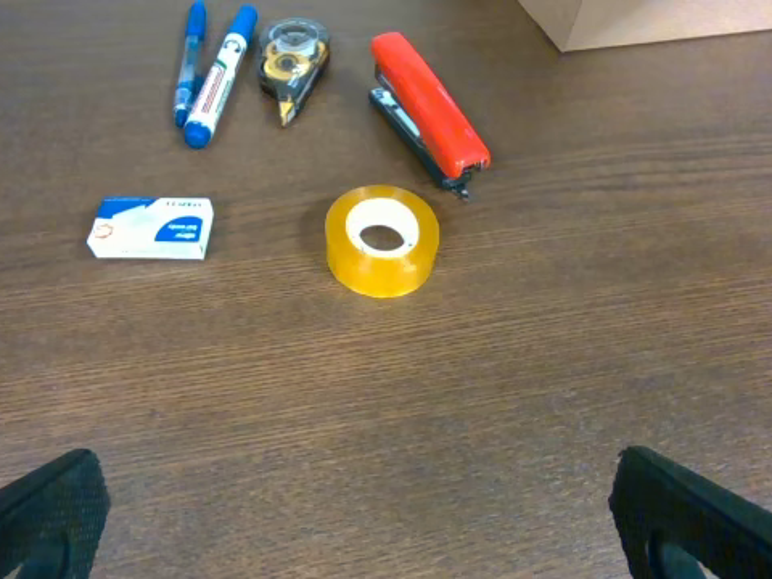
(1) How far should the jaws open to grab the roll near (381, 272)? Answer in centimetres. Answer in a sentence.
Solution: To fit around the roll near (381, 272), the fingers should spread 5.1 cm.
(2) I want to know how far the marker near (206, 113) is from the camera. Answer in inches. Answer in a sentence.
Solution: The marker near (206, 113) has a depth from the camera of 11.5 in.
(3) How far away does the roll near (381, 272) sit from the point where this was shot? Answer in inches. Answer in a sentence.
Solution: Looking through the camera, the roll near (381, 272) is about 9.3 in away.
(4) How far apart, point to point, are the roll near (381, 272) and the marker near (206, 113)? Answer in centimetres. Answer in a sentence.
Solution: distance from the roll near (381, 272) to the marker near (206, 113) is roughly 14.5 cm
